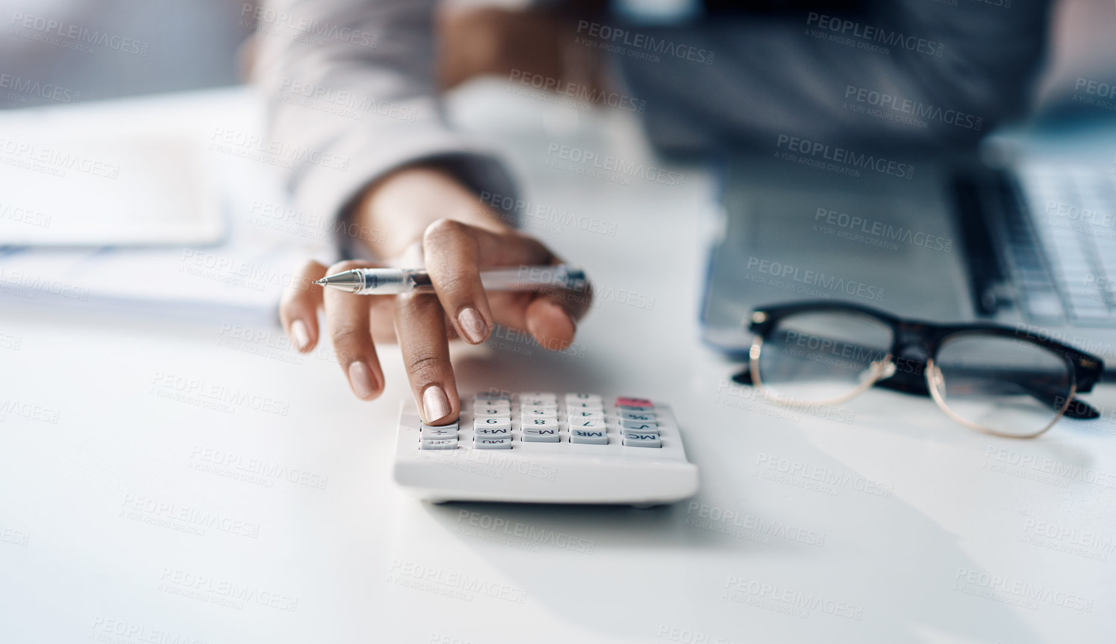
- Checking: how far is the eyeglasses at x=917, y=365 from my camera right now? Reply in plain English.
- The eyeglasses at x=917, y=365 appears at a camera distance of 391 millimetres.
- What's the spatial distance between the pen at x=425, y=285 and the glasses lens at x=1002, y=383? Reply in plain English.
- The real-world distance between the pen at x=425, y=285 and the glasses lens at x=1002, y=383 is approximately 236 millimetres.
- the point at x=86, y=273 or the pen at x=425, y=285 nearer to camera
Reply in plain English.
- Out of the point at x=86, y=273 and the pen at x=425, y=285, closest to the camera is the pen at x=425, y=285.
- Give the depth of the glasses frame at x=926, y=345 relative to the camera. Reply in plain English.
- From where the picture was taken, the glasses frame at x=926, y=345 is about 384 millimetres away.
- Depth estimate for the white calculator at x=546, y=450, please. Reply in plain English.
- In this image, the depth of the white calculator at x=546, y=450 is roughly 318 millimetres.
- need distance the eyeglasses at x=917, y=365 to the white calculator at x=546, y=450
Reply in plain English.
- The real-world distance between the eyeglasses at x=917, y=365 and the white calculator at x=546, y=450 is approximately 170 millimetres.
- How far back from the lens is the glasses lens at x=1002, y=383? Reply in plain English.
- Along the camera's viewing axis, the glasses lens at x=1002, y=383 is 387 millimetres out.
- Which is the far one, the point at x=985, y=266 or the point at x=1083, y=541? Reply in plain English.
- Of the point at x=985, y=266 and the point at x=1083, y=541, the one sitting further away is the point at x=985, y=266.
